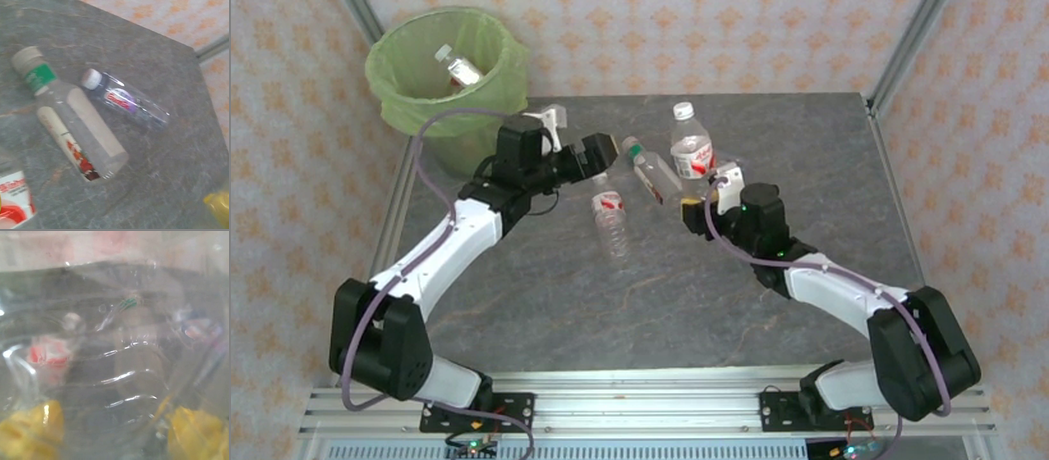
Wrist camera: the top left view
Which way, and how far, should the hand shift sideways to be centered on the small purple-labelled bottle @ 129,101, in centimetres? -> Something like 2 cm to the right.
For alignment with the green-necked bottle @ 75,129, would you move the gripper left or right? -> I'm going with left.
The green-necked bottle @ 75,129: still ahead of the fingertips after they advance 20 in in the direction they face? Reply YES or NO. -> NO
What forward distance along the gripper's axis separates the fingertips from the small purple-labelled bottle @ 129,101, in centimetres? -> The small purple-labelled bottle @ 129,101: 29 cm.
